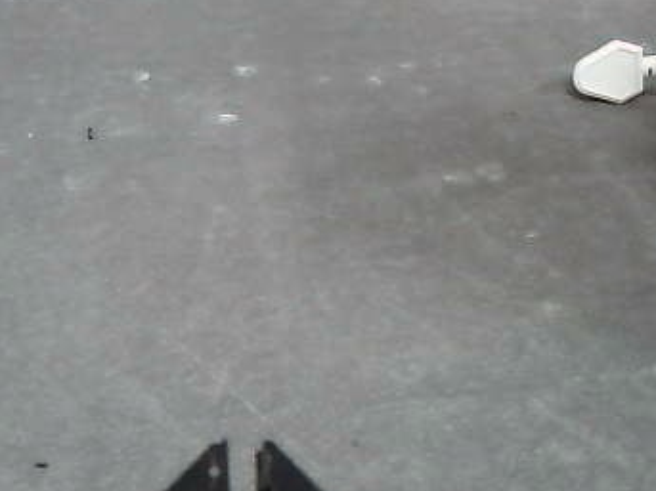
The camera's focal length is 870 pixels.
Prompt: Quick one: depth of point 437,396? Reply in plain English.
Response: That's 11.9 inches.

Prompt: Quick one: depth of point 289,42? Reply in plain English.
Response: That's 23.2 inches.

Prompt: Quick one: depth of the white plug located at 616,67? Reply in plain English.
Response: That's 20.2 inches.

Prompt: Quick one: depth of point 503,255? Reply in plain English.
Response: That's 15.0 inches.

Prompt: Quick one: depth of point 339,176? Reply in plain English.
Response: That's 17.1 inches.

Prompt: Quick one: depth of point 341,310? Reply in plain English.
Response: That's 13.5 inches.

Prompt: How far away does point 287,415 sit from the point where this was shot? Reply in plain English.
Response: Roughly 11.4 inches.

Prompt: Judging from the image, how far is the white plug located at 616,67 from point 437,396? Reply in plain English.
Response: Close to 11.3 inches.

